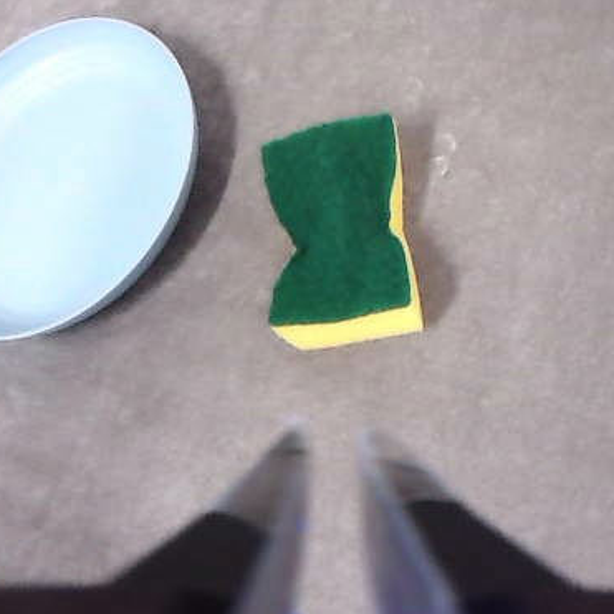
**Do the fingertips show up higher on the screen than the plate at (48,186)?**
No.

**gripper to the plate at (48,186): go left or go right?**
Should be left.

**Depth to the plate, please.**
Close to 0.45 meters.

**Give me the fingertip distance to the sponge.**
I'd put it at 0.20 meters.

